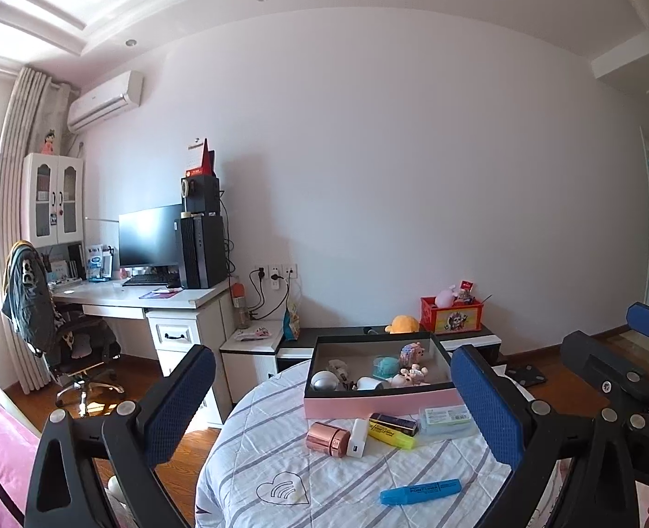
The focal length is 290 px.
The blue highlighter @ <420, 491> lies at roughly 25 centimeters from the camera.
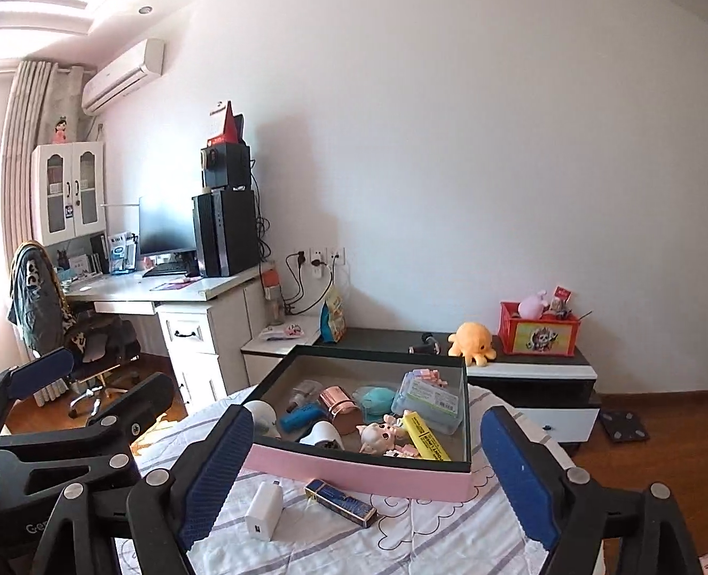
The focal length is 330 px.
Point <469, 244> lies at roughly 139 centimeters from the camera.
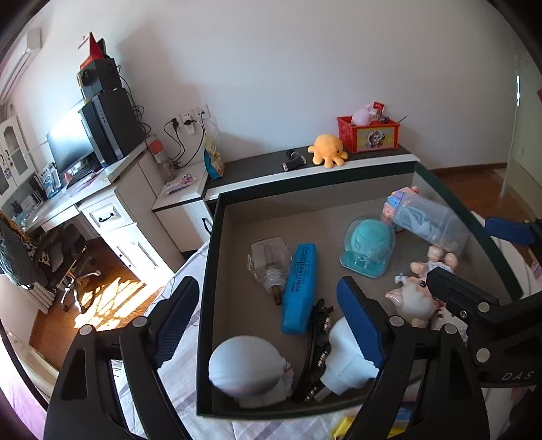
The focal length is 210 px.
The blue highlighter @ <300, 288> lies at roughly 17 centimeters from the camera.
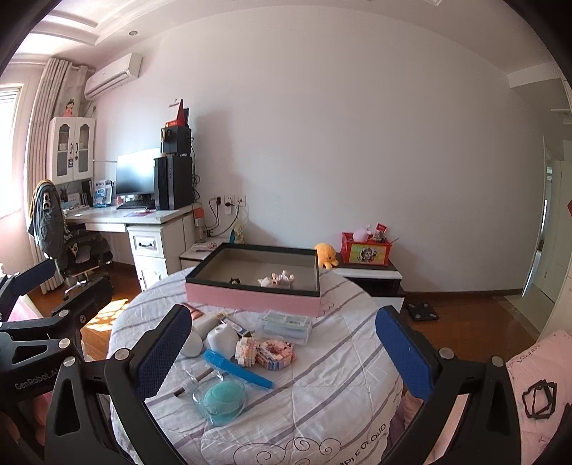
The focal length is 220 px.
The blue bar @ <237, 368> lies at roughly 26 centimeters from the camera.
